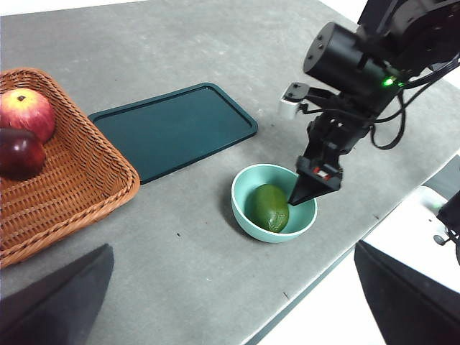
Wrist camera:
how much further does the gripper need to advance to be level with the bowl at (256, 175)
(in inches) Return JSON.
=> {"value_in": 13.6}
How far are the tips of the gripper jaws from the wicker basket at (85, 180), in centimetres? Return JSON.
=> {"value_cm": 38.5}
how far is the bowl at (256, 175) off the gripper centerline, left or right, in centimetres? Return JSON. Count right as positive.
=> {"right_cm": 3.0}
